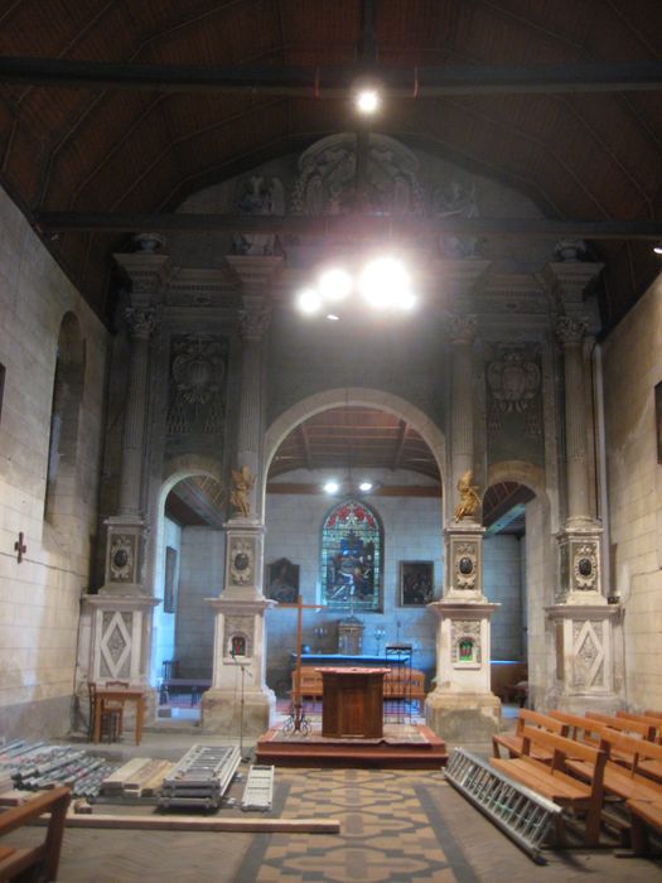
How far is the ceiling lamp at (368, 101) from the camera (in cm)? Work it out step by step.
Edges: (368, 86), (368, 117)
True size ≈ 29.0 cm
Size in pixels = 117 − 86 = 31 px
Focal length ≈ 970 px
Distance = focal length × true size ÷ size in pixels = 970 × 29.0 ÷ 31 = 907.4 cm
